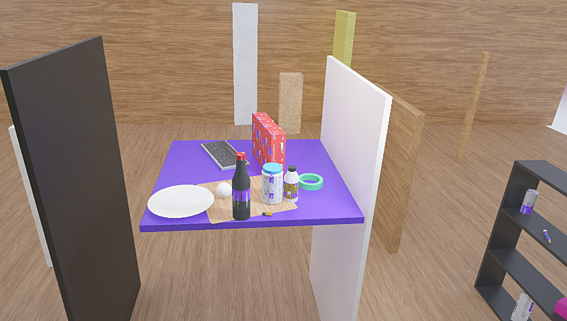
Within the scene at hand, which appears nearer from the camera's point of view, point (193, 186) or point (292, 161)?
point (193, 186)

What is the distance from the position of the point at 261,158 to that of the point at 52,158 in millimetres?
765

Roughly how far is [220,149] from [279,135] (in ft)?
1.34

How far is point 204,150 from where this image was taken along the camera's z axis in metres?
1.74

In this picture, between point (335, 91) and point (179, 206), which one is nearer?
point (179, 206)

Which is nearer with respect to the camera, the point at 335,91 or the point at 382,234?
the point at 335,91

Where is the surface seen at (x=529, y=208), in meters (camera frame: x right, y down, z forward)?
(1.309, 0.255, 1.982)

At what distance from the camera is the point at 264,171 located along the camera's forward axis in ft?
4.25

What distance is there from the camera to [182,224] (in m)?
1.21

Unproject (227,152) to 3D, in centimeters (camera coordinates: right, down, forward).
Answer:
(-25.9, -3.5, 170.6)

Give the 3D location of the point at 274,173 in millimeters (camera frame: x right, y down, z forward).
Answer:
(-31, 45, 1284)

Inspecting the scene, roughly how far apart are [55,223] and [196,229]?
44.2 centimetres

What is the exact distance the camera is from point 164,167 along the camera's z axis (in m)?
1.58

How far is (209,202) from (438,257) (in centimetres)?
190.0

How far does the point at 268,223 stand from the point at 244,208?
0.327 feet

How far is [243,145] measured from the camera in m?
1.83

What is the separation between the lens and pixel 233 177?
119.1 cm

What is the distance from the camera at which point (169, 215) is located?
122.6cm

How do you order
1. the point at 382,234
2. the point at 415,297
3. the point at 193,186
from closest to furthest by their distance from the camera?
1. the point at 193,186
2. the point at 415,297
3. the point at 382,234

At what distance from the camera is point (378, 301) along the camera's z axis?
2.17m

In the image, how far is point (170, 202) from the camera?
1316 mm

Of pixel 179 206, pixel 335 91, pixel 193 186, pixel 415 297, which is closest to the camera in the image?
pixel 179 206

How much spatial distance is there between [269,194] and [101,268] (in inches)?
33.21
